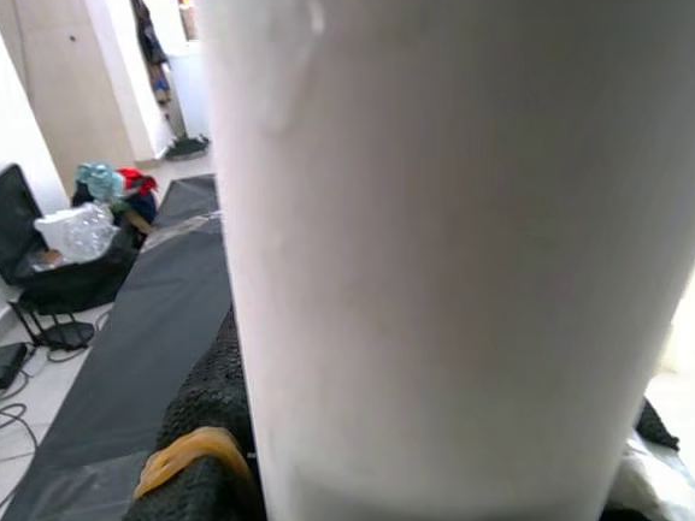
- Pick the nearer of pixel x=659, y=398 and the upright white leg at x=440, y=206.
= upright white leg at x=440, y=206
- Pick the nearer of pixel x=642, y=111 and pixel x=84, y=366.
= pixel x=642, y=111
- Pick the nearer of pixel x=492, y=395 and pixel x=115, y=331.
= pixel x=492, y=395
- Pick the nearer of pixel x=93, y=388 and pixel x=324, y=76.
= pixel x=324, y=76
